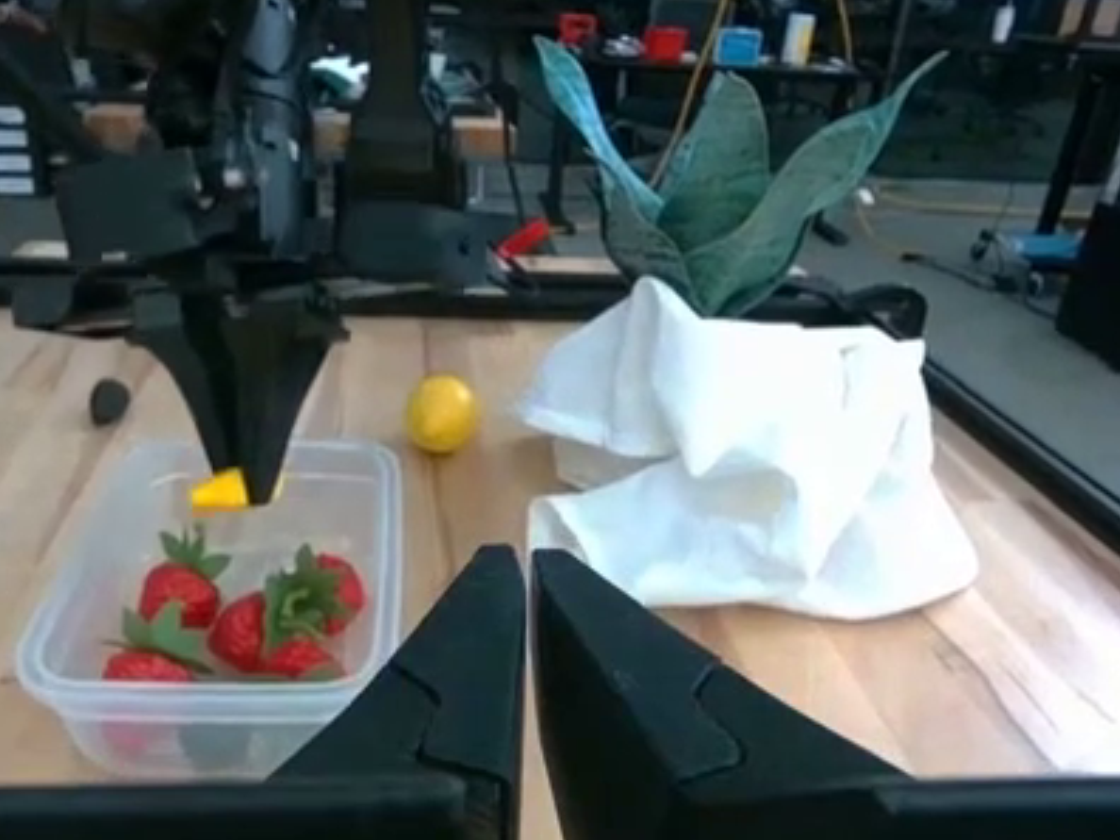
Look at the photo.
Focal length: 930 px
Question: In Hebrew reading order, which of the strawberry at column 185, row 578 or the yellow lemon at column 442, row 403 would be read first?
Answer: The yellow lemon

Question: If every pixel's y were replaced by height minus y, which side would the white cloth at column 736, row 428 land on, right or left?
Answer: Right

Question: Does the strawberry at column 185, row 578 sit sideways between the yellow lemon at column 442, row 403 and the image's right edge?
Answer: No

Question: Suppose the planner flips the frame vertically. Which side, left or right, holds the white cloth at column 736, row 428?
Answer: Right

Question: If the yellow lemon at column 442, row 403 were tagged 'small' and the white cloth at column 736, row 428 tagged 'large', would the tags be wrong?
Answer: No

